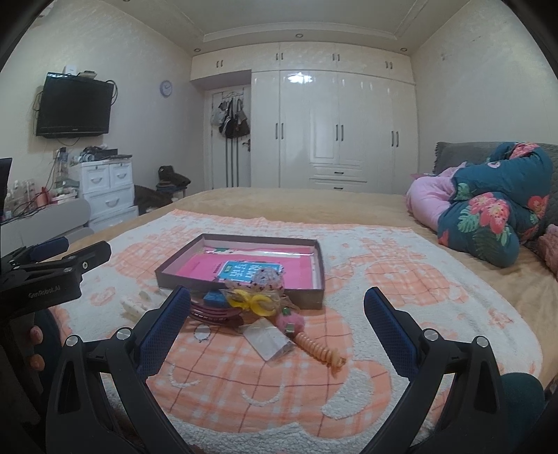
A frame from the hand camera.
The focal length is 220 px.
1. Between the point at (176, 270) and the point at (329, 140), what's the distance in meters? Roughly is fine.
The distance from the point at (176, 270) to the point at (329, 140) is 2.6 metres.
2. Please report how much more distance separates the camera from the point at (242, 89) than from the point at (163, 85). In meters, please. Roughly is fine.
From the camera, the point at (242, 89) is more distant than the point at (163, 85) by 0.9 metres.
3. Need depth of the point at (281, 94) from the camera. In meters, please. Roughly is fine.
From where the picture was taken, the point at (281, 94) is about 2.5 metres away.
4. Is the distance from the camera to the point at (280, 86) smaller than the distance from the camera to the point at (176, 270)? Return a boolean.
false
